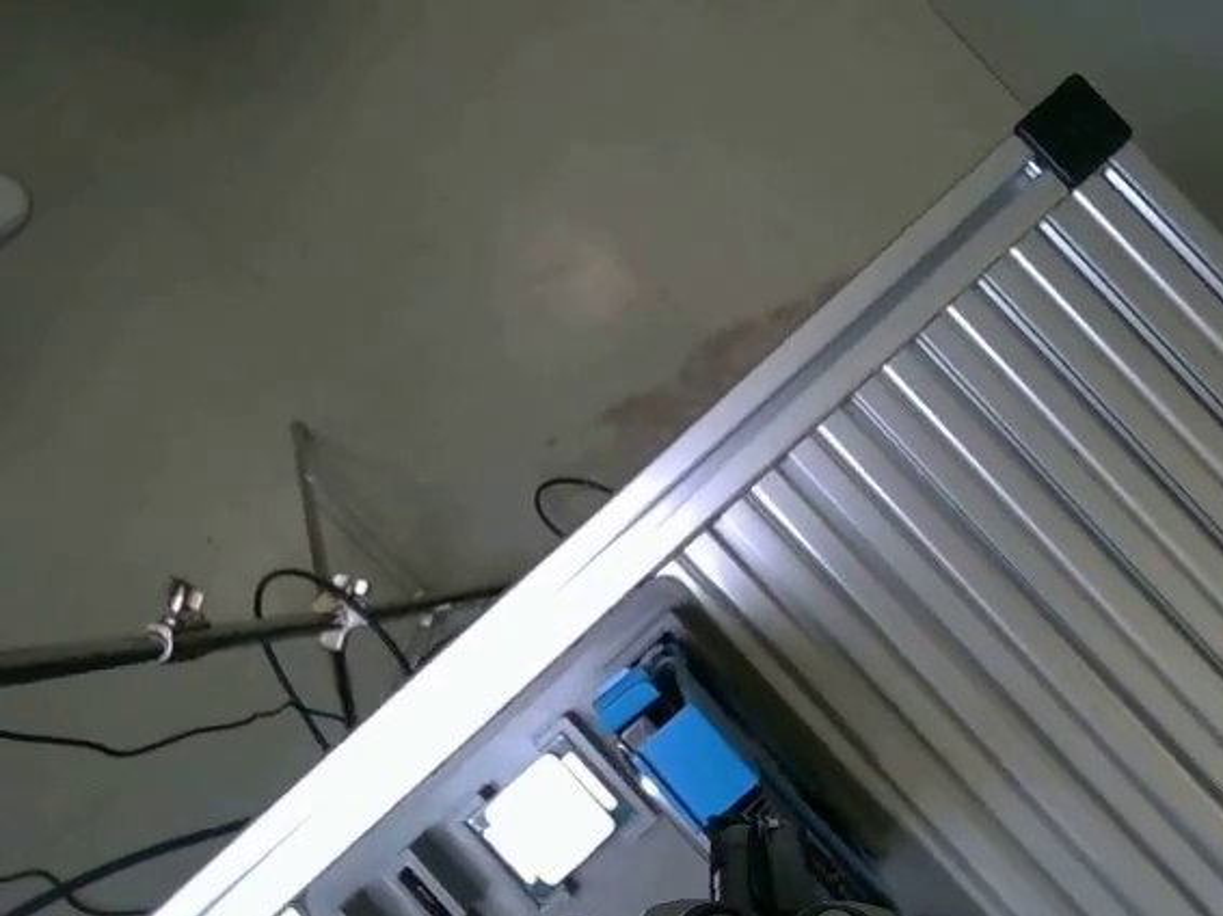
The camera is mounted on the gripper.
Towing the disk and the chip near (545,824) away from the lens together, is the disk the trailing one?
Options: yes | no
yes
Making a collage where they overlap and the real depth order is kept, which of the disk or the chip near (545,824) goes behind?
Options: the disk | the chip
the chip
